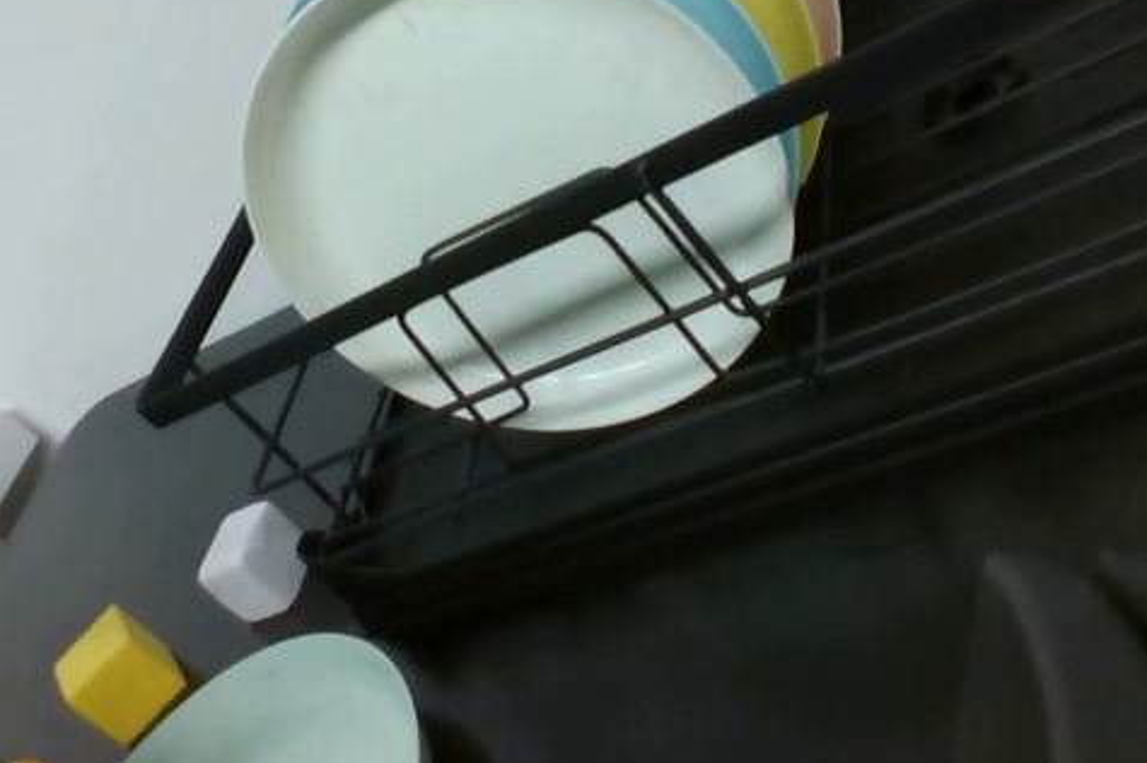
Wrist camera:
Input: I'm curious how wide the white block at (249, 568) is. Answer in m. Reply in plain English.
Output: Close to 0.040 m.
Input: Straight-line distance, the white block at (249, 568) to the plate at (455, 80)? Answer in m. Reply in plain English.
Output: My estimate is 0.237 m.
